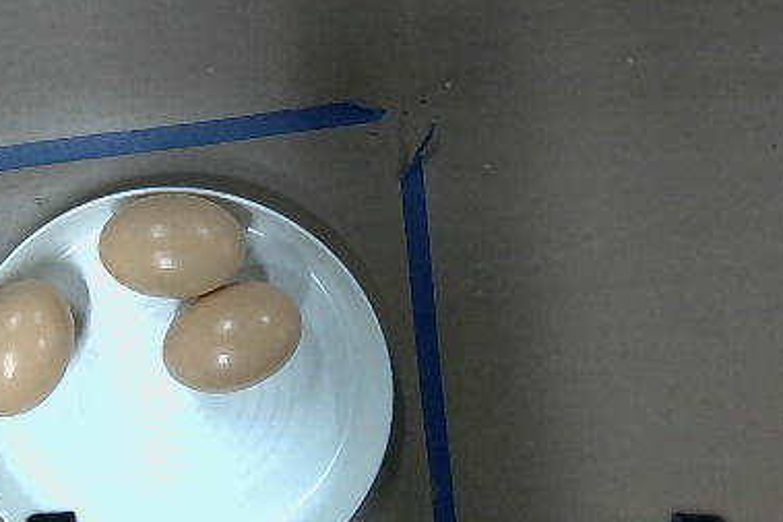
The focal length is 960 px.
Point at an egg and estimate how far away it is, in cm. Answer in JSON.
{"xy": [236, 335], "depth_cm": 37.9}
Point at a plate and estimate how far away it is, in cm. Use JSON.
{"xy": [205, 496], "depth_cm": 43.2}
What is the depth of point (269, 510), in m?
0.434
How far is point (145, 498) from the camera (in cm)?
43.2
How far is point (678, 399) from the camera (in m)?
0.428
